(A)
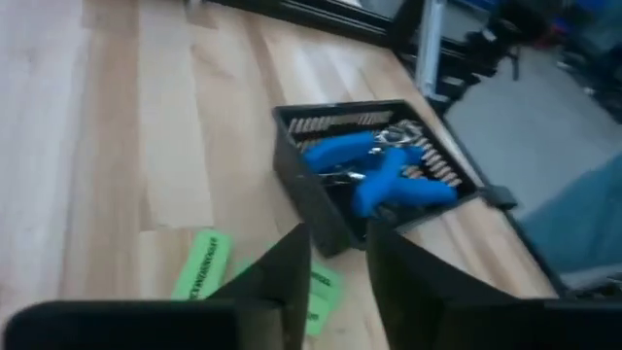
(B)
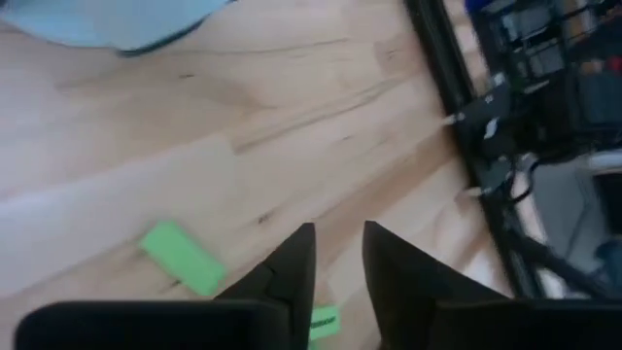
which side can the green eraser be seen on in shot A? left
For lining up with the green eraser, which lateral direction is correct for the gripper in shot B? left
